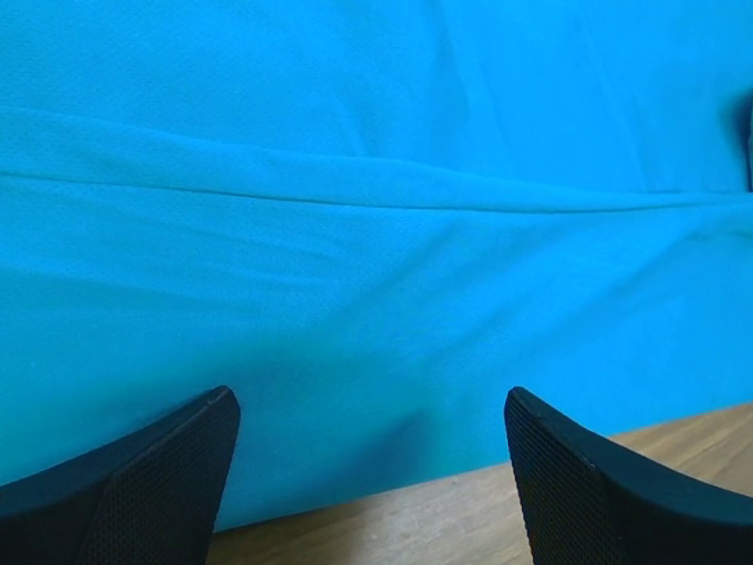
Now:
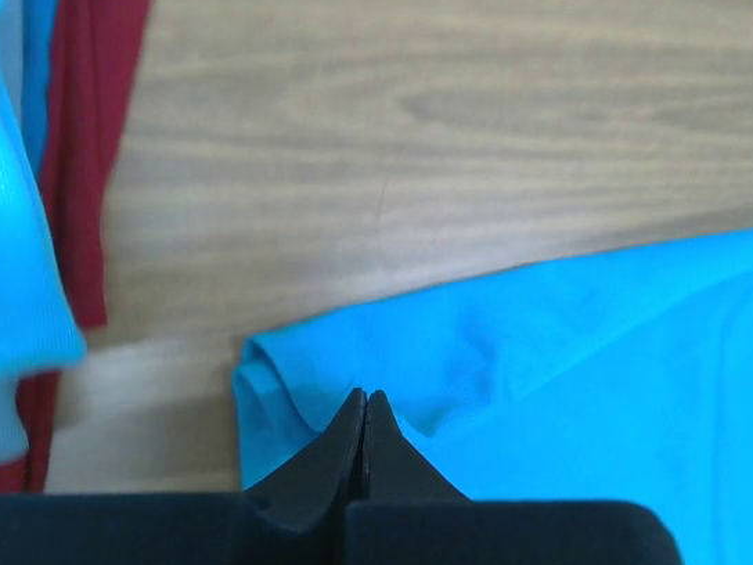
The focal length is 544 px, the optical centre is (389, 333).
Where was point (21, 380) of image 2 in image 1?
out of view
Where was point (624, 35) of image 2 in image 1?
out of view
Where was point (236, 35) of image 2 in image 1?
out of view
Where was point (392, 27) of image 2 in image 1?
out of view
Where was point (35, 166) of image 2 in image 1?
out of view
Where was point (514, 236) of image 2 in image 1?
out of view
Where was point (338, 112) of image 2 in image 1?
out of view
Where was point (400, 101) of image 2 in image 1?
out of view
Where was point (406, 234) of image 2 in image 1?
out of view
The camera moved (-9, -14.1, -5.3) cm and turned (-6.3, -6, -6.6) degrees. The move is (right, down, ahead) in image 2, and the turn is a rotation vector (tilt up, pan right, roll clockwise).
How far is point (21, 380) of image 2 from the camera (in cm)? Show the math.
Same point in image 1: out of view, so can't triangulate
Estimated depth ≈ 13.9 cm
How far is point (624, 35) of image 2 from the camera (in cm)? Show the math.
Same point in image 1: out of view, so can't triangulate
Estimated depth ≈ 21.9 cm
